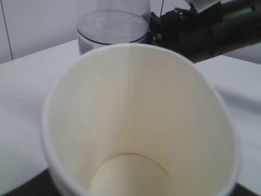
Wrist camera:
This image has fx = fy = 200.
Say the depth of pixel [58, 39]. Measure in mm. Close to 521 mm.
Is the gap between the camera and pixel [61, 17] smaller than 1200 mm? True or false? True
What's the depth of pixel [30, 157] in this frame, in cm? Estimated at 21.6 cm.
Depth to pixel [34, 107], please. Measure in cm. That's 29.0 cm.
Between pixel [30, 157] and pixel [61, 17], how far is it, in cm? Straight line: 39.1 cm.
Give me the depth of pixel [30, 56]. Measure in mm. Roughly 439 mm from the viewpoint.
